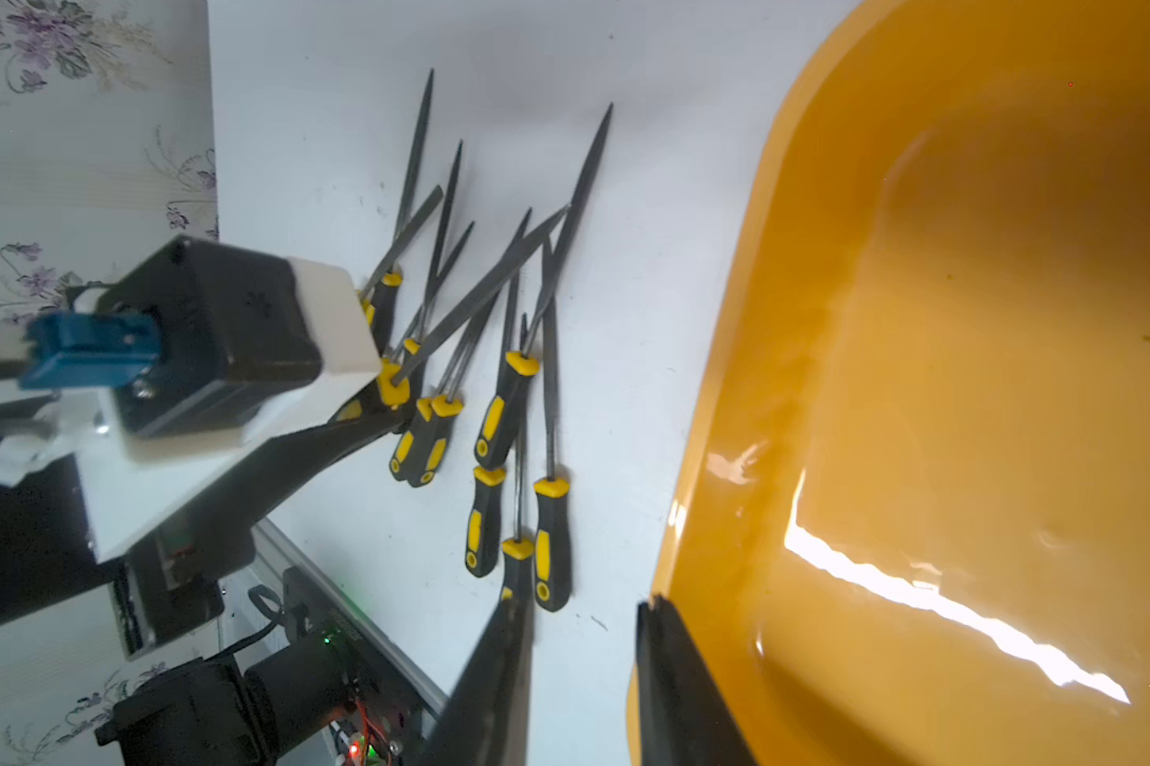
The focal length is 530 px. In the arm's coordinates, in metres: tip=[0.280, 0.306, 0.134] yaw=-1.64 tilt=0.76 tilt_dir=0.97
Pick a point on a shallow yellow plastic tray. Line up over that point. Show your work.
Shallow yellow plastic tray: at (994, 560)
Where the gripper would land: (786, 455)
Offset right in the image ~ 0.057 m
Offset up in the image ~ -0.022 m
Image right, in the arm's axes = (cos(yaw), sin(yaw)) = (cos(-1.64), sin(-1.64)) = (-0.069, -0.998)
Image up, in the arm's axes = (-sin(yaw), cos(yaw)) = (0.998, -0.069)
Move = offset right * image right + offset up * image up = 0.057 * (-0.069, -0.998) + (-0.022) * (0.998, -0.069) = (-0.026, -0.055) m
Goal = tip + move = (0.280, 0.306) + (-0.026, -0.055) = (0.254, 0.251) m
Distance to move = sqrt((-0.026)**2 + (-0.055)**2) = 0.061 m
Already lined up (within 0.02 m)? 0.061 >= 0.02, so no
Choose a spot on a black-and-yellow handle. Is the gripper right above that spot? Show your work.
Black-and-yellow handle: at (550, 557)
Where the gripper would land: (786, 455)
Offset right in the image ~ -0.111 m
Offset up in the image ~ -0.074 m
Image right, in the arm's axes = (cos(yaw), sin(yaw)) = (cos(-1.64), sin(-1.64)) = (-0.069, -0.998)
Image up, in the arm's axes = (-sin(yaw), cos(yaw)) = (0.998, -0.069)
Move = offset right * image right + offset up * image up = -0.111 * (-0.069, -0.998) + (-0.074) * (0.998, -0.069) = (-0.066, 0.116) m
Goal = tip + move = (0.280, 0.306) + (-0.066, 0.116) = (0.214, 0.422) m
Distance to move = sqrt((-0.066)**2 + 0.116**2) = 0.133 m
Lined up (within 0.02 m)? 0.133 >= 0.02, so no
